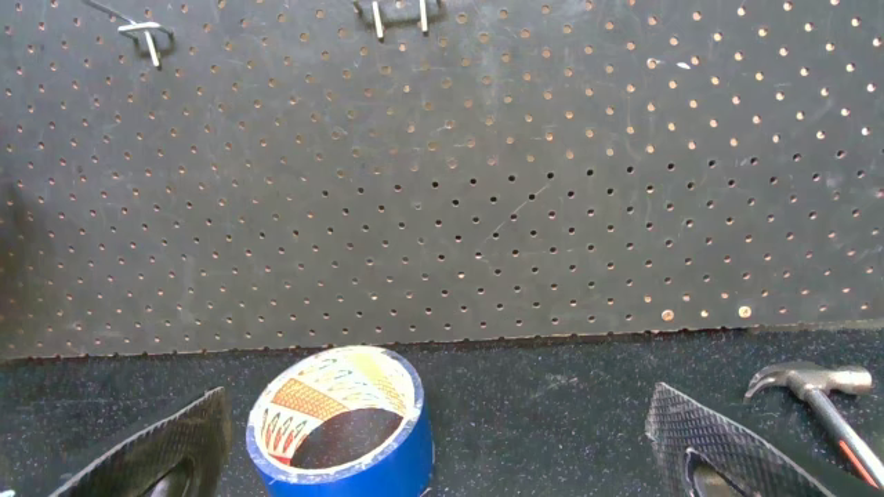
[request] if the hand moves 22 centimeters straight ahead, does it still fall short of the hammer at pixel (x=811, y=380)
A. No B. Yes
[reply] A
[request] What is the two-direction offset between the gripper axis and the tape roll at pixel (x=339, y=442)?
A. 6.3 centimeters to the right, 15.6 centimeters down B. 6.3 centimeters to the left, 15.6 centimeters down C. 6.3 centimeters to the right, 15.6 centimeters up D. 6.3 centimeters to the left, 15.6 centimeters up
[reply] B
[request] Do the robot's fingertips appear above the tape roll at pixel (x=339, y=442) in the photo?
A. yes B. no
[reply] A
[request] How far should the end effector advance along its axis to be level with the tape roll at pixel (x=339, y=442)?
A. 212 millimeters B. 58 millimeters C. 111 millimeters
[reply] C
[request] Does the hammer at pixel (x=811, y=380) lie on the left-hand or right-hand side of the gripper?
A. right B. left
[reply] A
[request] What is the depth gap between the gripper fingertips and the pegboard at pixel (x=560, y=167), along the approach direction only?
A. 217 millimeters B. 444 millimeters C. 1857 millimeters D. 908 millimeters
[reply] A
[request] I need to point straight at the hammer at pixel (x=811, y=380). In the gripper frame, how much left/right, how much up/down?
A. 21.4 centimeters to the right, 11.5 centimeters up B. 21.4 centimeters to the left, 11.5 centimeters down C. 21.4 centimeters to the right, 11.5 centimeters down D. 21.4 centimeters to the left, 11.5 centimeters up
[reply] C
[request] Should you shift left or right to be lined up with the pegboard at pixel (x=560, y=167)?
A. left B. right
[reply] B
